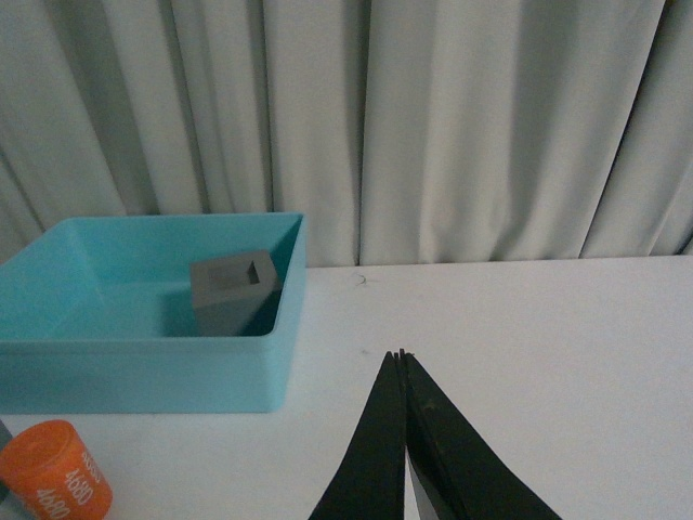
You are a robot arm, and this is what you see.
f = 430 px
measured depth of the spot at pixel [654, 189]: 0.552 m.
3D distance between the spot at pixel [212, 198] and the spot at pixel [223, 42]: 0.188 m.
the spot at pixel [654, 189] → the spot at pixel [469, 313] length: 0.294 m.
